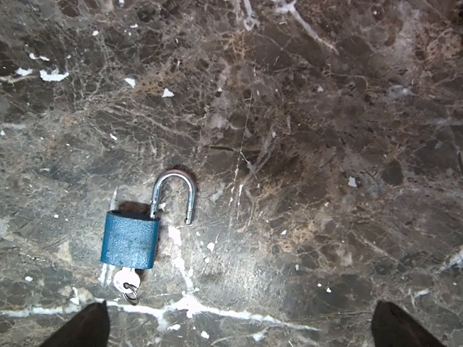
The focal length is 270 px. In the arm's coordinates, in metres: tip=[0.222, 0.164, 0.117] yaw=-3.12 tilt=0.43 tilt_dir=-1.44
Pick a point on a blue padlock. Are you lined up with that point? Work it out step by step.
Blue padlock: at (129, 241)
Going straight down, the gripper lands at: (243, 230)
Offset right in the image ~ -0.081 m
Offset up in the image ~ -0.004 m
Image right, in the arm's axes = (cos(yaw), sin(yaw)) = (cos(-3.12), sin(-3.12)) = (-1.000, -0.022)
Image up, in the arm's axes = (-sin(yaw), cos(yaw)) = (0.022, -1.000)
Move = offset right * image right + offset up * image up = -0.081 * (-1.000, -0.022) + (-0.004) * (0.022, -1.000) = (0.081, 0.006) m
Target = tip + move = (0.222, 0.164) + (0.081, 0.006) = (0.303, 0.170) m
Length of the move = sqrt(0.081**2 + 0.006**2) = 0.081 m
Lined up (within 0.02 m)? 0.081 >= 0.02, so no
